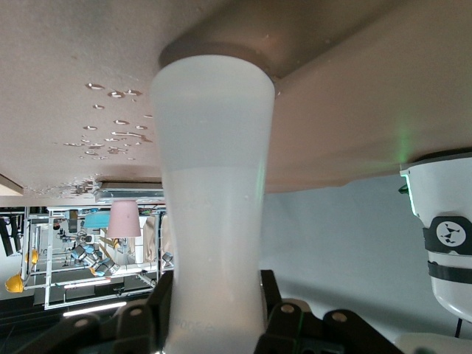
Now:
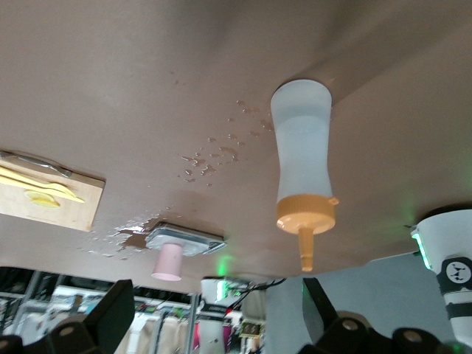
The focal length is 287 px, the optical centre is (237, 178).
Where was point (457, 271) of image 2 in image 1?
[449, 233]
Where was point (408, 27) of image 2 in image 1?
out of view
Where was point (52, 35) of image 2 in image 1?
out of view
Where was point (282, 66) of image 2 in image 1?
[133, 24]
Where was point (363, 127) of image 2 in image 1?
[339, 97]
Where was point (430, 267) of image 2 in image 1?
[417, 214]
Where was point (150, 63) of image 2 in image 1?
out of view
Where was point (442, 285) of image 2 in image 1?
[428, 241]
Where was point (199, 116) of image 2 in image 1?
[39, 109]
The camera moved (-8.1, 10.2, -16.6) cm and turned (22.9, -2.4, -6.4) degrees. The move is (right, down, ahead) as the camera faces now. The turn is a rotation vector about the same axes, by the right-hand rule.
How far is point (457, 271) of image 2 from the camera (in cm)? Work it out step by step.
In image 1: (449, 233)
Lens distortion: small
Corrected for the turn = (449, 233) rotated by (-22.9, 2.4, 6.4) degrees = (499, 408)
Parallax in y = 408 - 271 = 137 px
Pixels from centre = 408 - 178 = 230 px
Depth = (focal length * move down - pixels from centre * move ahead) / parallax = (287 * 10.2 - 230 * (-16.6)) / 137 = (2927.4 - (-3818)) / 137 = 6745.4 / 137 = 49.2 cm
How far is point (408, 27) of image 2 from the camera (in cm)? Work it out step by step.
In image 1: out of view, so can't triangulate
Depth by eye: about 25.6 cm
